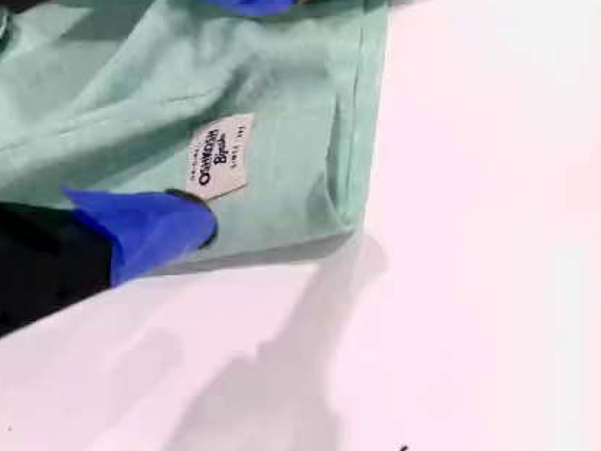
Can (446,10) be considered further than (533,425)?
Yes

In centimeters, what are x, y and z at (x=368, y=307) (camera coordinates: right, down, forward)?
(1.4, 1.8, 12.3)

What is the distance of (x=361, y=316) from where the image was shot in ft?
0.401

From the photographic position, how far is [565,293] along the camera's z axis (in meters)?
0.111

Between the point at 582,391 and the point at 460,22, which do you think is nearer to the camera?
the point at 582,391

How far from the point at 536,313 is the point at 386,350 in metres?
0.029

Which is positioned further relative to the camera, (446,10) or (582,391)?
(446,10)

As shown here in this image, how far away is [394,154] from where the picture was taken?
13.4cm

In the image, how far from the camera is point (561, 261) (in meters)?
0.113

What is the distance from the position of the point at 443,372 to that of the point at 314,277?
35mm

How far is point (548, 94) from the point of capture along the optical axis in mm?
127

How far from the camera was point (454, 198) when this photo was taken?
0.125 meters

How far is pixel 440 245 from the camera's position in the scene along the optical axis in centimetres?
12.2

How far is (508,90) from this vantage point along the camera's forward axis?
0.429ft

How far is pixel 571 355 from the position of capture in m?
0.106

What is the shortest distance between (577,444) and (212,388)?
7.4 centimetres

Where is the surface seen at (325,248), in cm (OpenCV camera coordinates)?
(0.5, 0.5, 13.2)

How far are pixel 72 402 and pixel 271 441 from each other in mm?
58

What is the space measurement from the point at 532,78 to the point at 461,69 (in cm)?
1.5

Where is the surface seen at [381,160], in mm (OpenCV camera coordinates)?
(18, -15, 135)

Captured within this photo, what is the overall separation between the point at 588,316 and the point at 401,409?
3.8 centimetres
